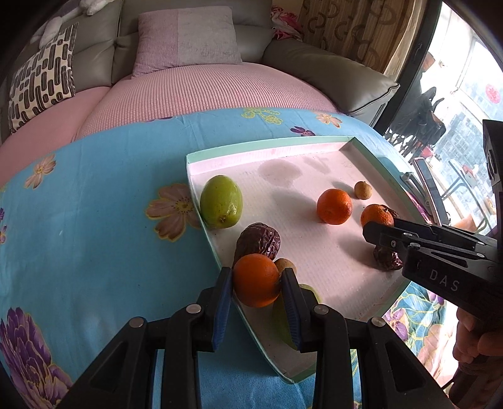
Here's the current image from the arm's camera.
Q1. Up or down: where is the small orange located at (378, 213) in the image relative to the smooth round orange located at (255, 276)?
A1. up

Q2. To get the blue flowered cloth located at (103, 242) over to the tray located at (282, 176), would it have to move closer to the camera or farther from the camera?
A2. farther

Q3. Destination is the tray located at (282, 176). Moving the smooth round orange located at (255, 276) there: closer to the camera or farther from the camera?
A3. farther

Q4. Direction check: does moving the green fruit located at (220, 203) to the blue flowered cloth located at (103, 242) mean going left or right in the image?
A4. left

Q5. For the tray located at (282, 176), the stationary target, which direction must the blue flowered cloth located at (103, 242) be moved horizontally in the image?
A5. right

